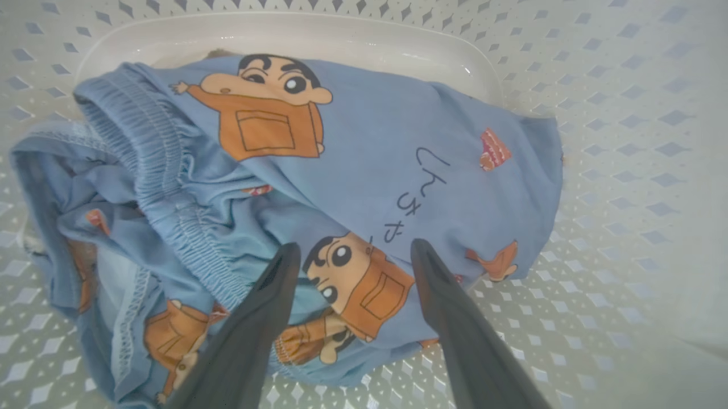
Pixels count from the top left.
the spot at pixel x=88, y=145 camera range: 4.5 inches.
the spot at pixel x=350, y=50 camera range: 6.1 inches.
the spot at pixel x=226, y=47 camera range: 5.3 inches.
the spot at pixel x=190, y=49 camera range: 5.1 inches.
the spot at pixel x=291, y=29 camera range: 5.4 inches.
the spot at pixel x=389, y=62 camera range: 6.4 inches.
